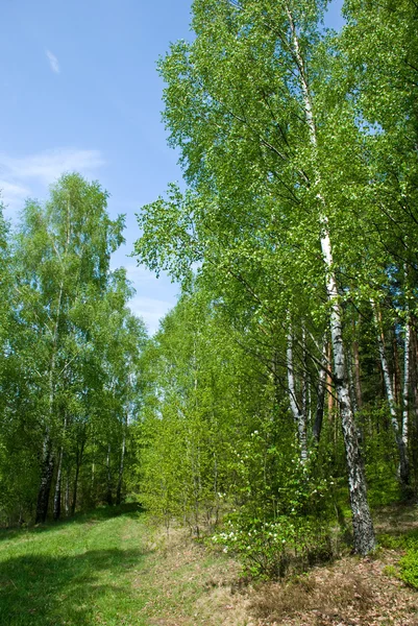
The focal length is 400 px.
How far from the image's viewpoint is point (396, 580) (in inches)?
230

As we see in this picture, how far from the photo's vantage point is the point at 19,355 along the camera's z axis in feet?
54.8

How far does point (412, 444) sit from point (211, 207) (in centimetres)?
880

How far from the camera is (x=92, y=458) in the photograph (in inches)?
1110

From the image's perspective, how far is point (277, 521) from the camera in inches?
284

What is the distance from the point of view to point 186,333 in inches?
851

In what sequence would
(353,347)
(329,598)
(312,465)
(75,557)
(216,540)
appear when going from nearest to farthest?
(329,598)
(216,540)
(312,465)
(75,557)
(353,347)

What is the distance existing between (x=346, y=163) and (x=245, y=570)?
766cm

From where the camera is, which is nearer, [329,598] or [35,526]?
[329,598]

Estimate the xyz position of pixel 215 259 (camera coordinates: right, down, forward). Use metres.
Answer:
(0.13, -1.12, 8.35)

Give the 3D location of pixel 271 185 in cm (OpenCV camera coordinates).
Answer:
(144, -294, 923)

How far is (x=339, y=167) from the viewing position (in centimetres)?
764

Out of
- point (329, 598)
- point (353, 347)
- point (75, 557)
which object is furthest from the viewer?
point (353, 347)

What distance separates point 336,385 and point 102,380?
50.6 ft

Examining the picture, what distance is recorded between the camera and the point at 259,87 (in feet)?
30.5

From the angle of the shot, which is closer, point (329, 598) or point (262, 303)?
point (329, 598)

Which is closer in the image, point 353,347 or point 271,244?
point 271,244

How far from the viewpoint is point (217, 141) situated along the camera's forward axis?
10.4m

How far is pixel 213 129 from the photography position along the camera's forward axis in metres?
10.1

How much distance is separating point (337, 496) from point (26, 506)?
25.7m

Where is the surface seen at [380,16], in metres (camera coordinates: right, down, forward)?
(4.33, -7.47, 10.10)

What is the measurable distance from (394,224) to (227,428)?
21.0 ft

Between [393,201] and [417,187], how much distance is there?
0.48 metres
